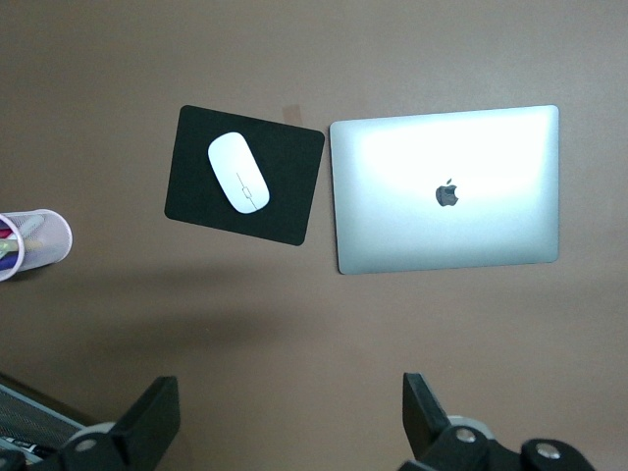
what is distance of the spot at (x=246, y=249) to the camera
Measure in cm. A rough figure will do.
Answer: It's 55 cm away.
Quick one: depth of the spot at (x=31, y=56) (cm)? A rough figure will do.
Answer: Around 53 cm.
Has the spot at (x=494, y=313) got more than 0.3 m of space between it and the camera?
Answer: Yes.
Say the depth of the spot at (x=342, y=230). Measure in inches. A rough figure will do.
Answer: Somewhere near 21 in.
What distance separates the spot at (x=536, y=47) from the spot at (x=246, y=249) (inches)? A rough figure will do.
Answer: About 19 in, straight-line.
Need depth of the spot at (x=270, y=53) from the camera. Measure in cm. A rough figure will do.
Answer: 51 cm, roughly.
